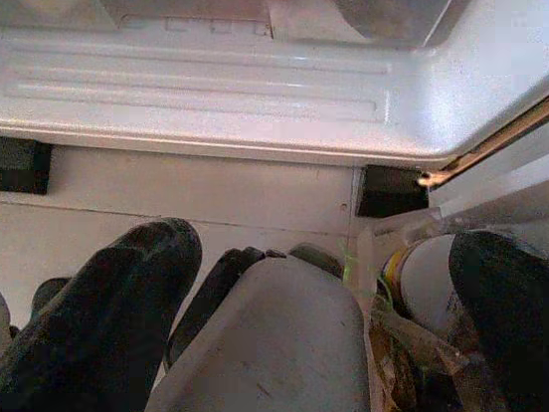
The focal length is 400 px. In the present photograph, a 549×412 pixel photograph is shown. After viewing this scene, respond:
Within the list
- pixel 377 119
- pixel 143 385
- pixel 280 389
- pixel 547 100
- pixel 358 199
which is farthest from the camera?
pixel 358 199

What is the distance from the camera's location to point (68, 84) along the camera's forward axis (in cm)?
44.5

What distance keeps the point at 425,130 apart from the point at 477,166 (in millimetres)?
70

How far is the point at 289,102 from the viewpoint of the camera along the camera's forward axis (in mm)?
422

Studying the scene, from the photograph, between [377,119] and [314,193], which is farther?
[314,193]

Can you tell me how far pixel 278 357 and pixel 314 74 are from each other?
0.36 meters

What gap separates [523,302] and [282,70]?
38.9 cm

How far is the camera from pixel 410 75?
16.20 inches

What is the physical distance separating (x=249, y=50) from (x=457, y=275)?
38.7 cm

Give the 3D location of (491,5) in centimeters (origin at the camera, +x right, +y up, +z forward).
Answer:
(18.3, 16.9, 33.2)

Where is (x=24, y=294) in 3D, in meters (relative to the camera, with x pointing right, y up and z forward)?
(-0.332, -0.117, 0.541)

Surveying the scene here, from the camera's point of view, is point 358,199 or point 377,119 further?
point 358,199

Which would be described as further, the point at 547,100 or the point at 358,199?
the point at 358,199

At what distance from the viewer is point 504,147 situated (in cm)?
31.4

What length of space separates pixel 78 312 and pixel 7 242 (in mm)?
590

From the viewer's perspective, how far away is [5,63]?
454mm

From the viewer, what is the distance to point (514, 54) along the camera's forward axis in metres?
0.29

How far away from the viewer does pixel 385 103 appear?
0.41m

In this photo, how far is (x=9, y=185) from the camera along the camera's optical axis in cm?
54.5

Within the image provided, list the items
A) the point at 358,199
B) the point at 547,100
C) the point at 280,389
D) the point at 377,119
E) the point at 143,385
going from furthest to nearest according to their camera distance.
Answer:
the point at 358,199, the point at 377,119, the point at 547,100, the point at 280,389, the point at 143,385

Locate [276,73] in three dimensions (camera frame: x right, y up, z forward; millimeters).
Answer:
(3, 140, 426)

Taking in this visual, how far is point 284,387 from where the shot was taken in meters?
0.11

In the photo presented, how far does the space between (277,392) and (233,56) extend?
390 millimetres
